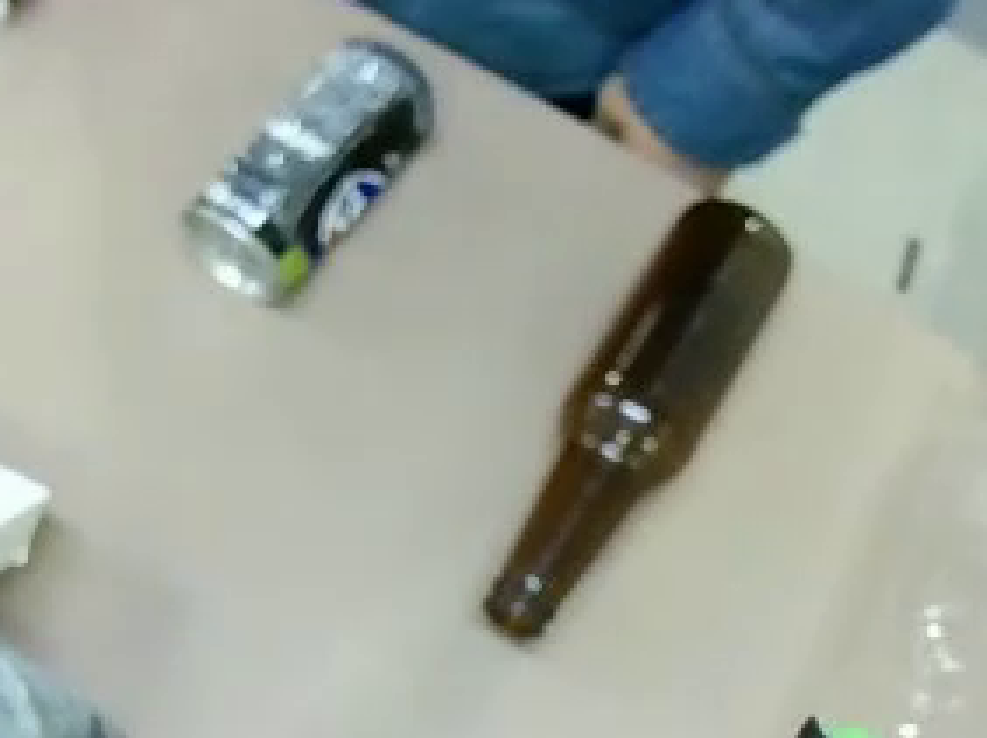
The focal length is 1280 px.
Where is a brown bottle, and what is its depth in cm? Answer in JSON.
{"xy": [638, 414], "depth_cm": 46.5}
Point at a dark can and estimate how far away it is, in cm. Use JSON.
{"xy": [313, 169], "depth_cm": 49.6}
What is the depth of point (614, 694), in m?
0.476
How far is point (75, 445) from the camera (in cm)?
50.1
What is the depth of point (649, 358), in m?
0.472
